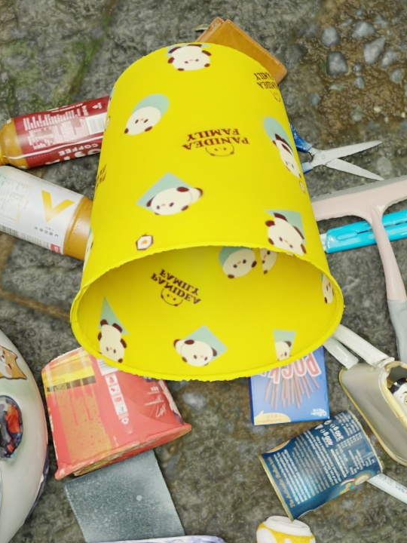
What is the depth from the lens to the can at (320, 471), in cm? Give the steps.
Edges: (274, 489), (368, 439)
Real span parallel to the image plane ≈ 11.2 cm
Span in pixels = √((368 - 274)² + (489 - 439)²) = 106 px
Focal length ≈ 690 px
Depth = focal length × real span / span in pixels = 690 × 11.2 / 106 = 72.9 cm
